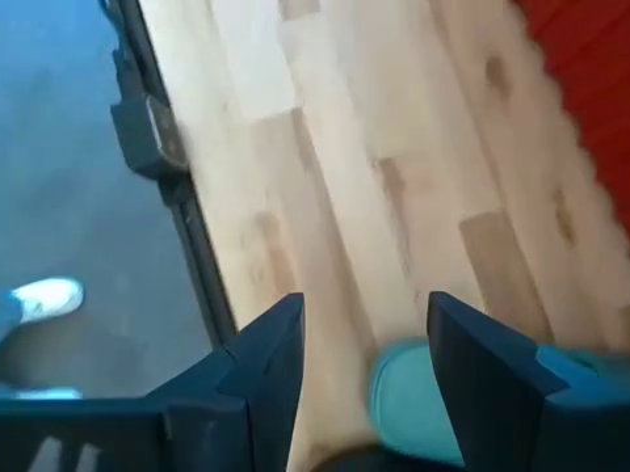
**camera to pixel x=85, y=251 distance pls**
111 centimeters

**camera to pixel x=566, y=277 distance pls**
32 centimeters

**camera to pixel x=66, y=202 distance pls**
112 centimeters

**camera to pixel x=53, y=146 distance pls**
112 centimeters

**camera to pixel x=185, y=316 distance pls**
111 centimeters

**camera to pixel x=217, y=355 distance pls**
7 centimeters

